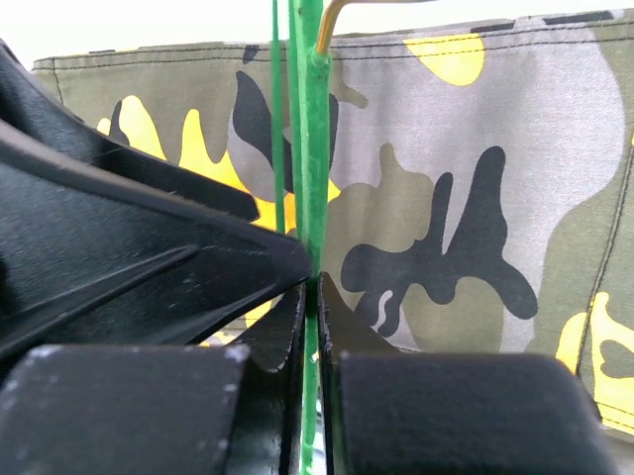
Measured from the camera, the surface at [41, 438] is 30mm away.
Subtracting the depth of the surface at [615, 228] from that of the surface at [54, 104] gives -41mm.
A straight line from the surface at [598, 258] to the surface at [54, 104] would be 248mm long.
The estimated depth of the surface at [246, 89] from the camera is 242mm.
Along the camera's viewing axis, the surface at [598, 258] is 189mm out.
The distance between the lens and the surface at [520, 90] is 194mm.
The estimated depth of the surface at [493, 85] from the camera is 200mm.
